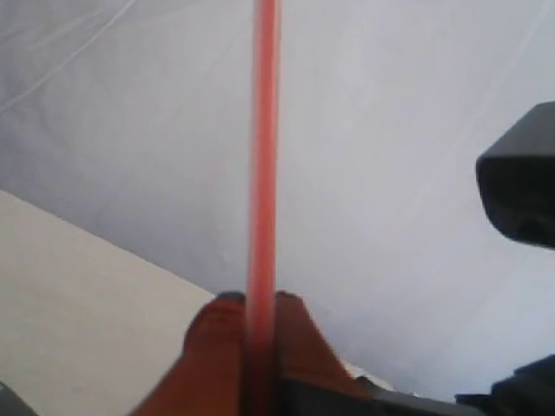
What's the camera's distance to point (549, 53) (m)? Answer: 0.775 m
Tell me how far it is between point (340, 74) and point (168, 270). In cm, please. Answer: 32.1 cm
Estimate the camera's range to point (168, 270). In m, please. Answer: 0.779 m
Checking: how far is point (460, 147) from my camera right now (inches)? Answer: 31.8 in
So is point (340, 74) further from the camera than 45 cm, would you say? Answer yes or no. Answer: Yes
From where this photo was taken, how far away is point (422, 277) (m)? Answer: 0.895 m
